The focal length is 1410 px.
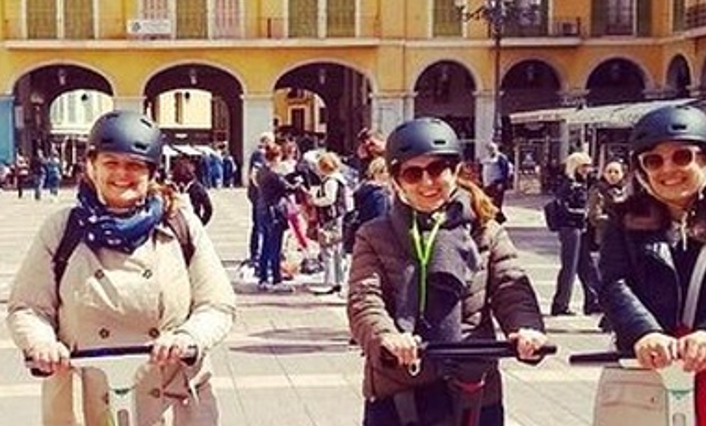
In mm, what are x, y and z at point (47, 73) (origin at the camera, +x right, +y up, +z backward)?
(-10256, 4710, -46855)

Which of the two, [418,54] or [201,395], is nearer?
[201,395]

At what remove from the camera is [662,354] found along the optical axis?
3.39m

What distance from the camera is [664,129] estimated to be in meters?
3.69

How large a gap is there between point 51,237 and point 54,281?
4.7 inches

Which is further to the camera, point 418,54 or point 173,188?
point 418,54

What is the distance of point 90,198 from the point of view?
3.65 metres

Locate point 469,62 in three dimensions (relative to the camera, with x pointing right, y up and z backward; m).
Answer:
(3.46, 4.53, -43.63)

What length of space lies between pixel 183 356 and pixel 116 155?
57cm

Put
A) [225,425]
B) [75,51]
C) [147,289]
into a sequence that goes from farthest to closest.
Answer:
[75,51] > [225,425] > [147,289]

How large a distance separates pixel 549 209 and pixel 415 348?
981cm

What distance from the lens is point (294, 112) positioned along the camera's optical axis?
68.3 metres

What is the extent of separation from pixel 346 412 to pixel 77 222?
4740 millimetres

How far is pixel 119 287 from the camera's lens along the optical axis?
3.61 metres

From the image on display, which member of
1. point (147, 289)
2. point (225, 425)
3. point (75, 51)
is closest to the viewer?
point (147, 289)

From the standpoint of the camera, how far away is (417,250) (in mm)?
3716

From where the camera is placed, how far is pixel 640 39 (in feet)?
145

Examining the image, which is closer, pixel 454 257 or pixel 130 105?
pixel 454 257

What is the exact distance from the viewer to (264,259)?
1483 cm

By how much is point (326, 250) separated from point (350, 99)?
33.5 metres

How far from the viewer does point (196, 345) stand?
11.3 ft

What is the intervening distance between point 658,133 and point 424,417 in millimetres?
937

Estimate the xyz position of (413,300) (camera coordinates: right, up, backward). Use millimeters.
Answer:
(157, -230, -3727)
